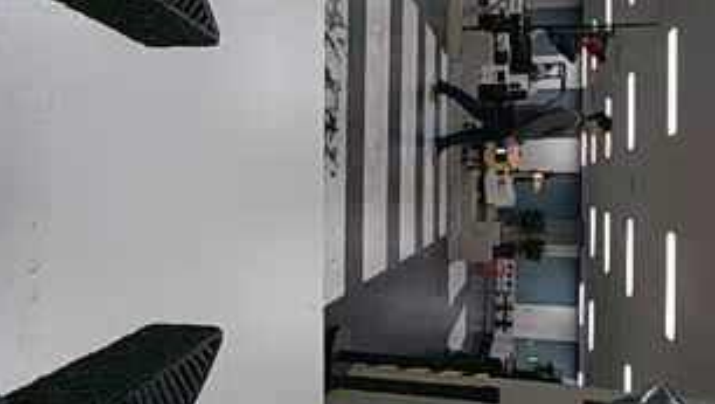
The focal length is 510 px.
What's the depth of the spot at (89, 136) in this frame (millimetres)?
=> Approximately 310 mm.
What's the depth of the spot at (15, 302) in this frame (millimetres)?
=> Approximately 271 mm.
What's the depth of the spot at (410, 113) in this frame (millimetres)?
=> Approximately 4281 mm.
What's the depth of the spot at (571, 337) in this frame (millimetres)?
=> Approximately 9137 mm.
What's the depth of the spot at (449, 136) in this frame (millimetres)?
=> Approximately 5814 mm.
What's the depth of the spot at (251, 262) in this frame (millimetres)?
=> Approximately 485 mm.
